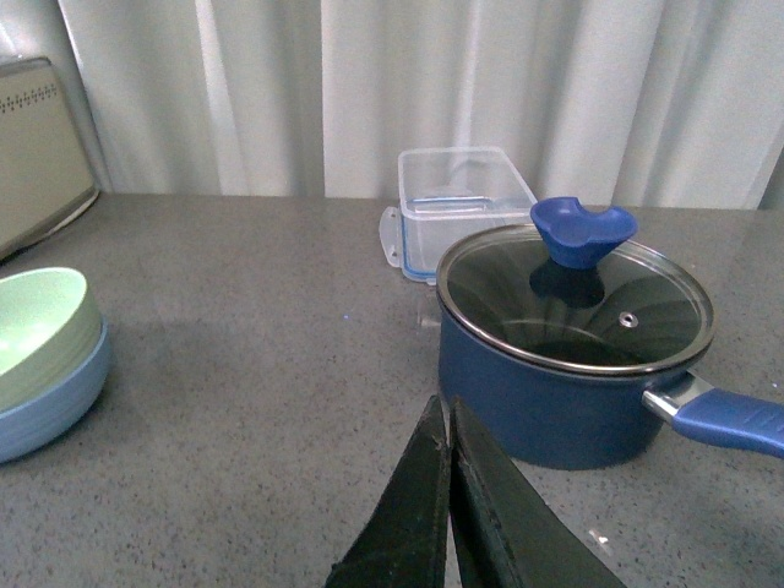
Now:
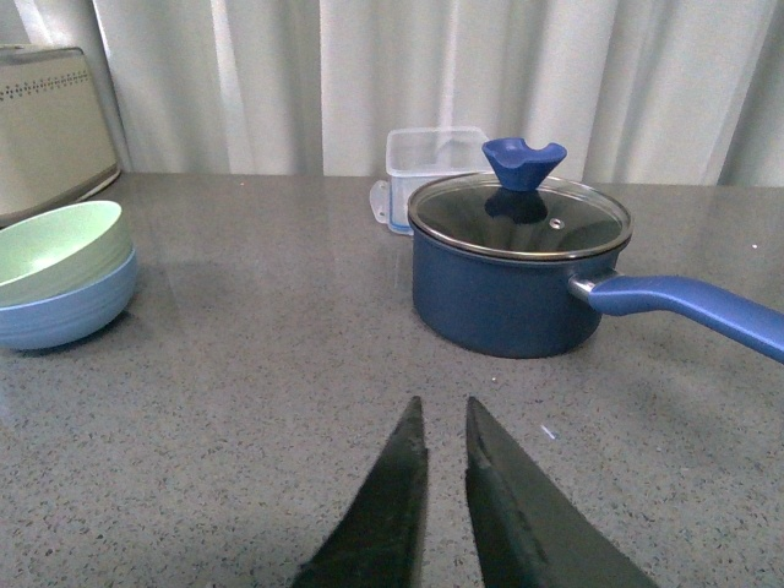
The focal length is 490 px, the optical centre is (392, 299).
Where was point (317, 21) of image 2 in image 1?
[318, 26]
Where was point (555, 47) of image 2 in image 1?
[588, 57]
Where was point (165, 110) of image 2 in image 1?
[147, 126]
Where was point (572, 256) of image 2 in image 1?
[649, 369]
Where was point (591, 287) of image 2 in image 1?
[671, 405]
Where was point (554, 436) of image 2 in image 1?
out of view
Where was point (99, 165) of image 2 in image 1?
[74, 190]
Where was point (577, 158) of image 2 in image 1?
[607, 180]
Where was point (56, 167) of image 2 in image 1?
[22, 198]
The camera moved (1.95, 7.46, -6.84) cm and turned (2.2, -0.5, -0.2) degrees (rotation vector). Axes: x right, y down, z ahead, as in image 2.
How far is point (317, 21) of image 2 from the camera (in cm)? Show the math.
Same point in image 1: (318, 26)
Lens distortion: small
Corrected for the turn = (318, 26) rotated by (-2.2, 0.5, 0.2) degrees = (325, 50)
Disparity in y = 50 - 21 = 29 px
Pixels from centre = 50 - 299 = -249 px
Depth = (focal length * move down - pixels from centre * move ahead) / disparity = (490 * 7.46 - (-249) * (-6.84)) / 29 = (3655.4 - 1703.16) / 29 = 1952.24 / 29 = 67.3 cm
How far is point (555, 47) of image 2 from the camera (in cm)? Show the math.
Same point in image 1: (588, 57)
Lens distortion: small
Corrected for the turn = (588, 57) rotated by (-2.2, 0.5, 0.2) degrees = (590, 80)
Disparity in x = 590 - 555 = 35 px
Pixels from centre = 590 - 392 = 198 px
Depth = (focal length * move right - pixels from centre * move ahead) / disparity = (490 * 1.95 - 198 * (-6.84)) / 35 = (955.5 - (-1354.32)) / 35 = 2309.82 / 35 = 66.0 cm
